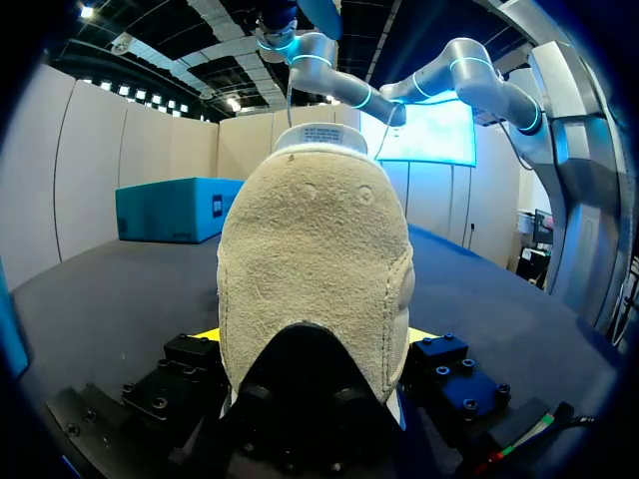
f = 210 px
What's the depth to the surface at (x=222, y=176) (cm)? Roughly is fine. 253
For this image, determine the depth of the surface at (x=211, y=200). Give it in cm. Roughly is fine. 44
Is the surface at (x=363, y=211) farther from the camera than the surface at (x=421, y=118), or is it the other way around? surface at (x=421, y=118)
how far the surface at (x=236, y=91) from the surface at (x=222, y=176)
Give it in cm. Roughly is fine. 420
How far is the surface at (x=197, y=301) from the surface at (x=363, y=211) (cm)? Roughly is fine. 20
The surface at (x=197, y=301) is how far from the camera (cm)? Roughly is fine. 19
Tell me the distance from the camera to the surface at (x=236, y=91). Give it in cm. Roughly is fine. 458
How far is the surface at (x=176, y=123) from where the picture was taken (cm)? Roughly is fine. 181
